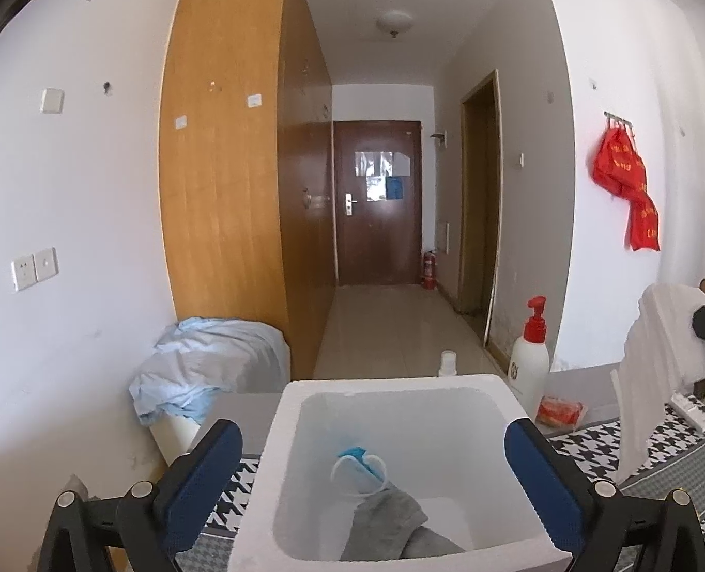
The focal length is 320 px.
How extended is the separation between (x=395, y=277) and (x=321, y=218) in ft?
5.125

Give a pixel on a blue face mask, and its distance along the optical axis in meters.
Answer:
[360,465], 0.221 meters

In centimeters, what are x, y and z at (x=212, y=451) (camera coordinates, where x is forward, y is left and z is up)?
(8.2, 4.5, -5.0)

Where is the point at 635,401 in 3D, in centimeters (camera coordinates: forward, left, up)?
(13.4, -18.3, -6.7)

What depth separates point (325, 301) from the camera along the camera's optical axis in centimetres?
275.8

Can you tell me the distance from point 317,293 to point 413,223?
1.879 metres

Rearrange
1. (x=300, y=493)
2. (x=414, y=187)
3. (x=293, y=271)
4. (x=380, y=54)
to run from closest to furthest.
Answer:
(x=300, y=493)
(x=293, y=271)
(x=380, y=54)
(x=414, y=187)

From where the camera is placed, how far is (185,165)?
1.215 meters

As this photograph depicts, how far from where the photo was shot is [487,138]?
235.6 cm

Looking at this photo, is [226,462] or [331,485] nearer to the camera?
[226,462]

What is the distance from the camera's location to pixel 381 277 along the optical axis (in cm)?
389.4

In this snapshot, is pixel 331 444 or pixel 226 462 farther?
pixel 331 444

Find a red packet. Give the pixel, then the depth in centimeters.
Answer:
(559, 411), 36.6 centimeters

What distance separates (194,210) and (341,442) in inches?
52.48

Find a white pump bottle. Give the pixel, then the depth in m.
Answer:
(531,362), 0.317 m

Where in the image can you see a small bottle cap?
(448, 362)

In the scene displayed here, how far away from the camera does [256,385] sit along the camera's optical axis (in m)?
1.105

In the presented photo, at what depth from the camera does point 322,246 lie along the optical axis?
2693mm

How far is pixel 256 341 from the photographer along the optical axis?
1.237 meters

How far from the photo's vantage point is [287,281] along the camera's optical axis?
4.637 feet

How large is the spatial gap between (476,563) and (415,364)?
78.65 inches

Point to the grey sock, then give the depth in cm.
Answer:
[391,527], 19.1 cm

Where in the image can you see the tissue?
(655, 362)
